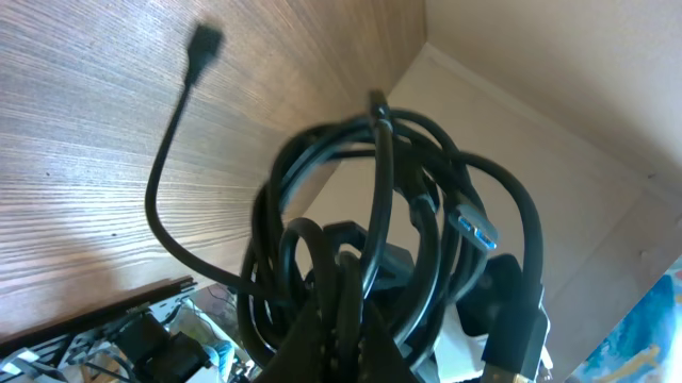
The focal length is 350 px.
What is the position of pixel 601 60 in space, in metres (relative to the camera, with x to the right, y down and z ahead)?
(0.413, -0.211, 0.543)

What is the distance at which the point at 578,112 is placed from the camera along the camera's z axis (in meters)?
0.730

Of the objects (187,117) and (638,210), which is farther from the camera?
(638,210)

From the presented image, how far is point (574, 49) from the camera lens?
0.559 m

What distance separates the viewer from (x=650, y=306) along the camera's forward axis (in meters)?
1.920

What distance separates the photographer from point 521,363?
168mm

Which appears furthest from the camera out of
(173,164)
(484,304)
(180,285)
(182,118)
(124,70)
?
(180,285)

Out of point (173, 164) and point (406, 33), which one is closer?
point (173, 164)

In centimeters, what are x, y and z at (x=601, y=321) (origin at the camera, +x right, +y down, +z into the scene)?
(61.6, 30.7, 81.0)

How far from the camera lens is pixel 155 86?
33.4 centimetres

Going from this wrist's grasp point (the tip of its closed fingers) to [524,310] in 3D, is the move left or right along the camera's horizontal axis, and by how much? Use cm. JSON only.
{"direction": "right", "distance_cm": 9.5}

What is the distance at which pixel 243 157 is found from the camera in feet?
1.808

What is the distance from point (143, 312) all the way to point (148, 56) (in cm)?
41.2

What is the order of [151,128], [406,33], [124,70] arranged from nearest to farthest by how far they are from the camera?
[124,70] < [151,128] < [406,33]

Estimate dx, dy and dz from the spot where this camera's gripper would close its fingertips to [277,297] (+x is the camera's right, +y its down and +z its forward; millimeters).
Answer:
(-23, 6, 36)

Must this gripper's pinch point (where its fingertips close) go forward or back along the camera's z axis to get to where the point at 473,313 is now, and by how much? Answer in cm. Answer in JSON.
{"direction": "forward", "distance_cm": 10.1}

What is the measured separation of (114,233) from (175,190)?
0.285 feet

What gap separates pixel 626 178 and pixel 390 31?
0.644 metres

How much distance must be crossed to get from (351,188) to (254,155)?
0.441 meters

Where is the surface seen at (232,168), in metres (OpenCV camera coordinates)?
(-0.171, -0.037, 0.543)

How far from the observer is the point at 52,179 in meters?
0.308

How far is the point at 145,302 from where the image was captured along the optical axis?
55.3 centimetres

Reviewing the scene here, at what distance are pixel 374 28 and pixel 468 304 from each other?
56.5cm

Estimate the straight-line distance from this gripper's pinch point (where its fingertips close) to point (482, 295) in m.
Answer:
0.132

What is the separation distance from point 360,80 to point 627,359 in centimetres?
232.9

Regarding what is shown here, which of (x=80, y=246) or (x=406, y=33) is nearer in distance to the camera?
(x=80, y=246)

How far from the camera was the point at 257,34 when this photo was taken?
402 mm
